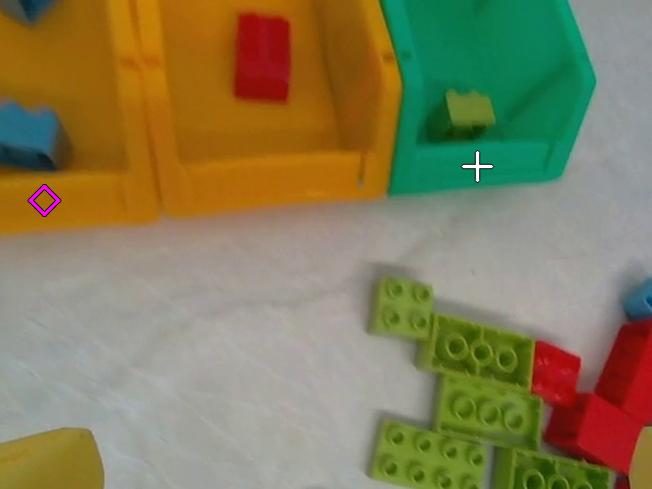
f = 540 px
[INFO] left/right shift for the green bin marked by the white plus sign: right 6.8 cm
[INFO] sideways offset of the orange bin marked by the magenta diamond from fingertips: left 14.5 cm
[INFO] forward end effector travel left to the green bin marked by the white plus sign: 23.5 cm
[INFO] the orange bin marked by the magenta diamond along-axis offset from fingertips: 16.0 cm
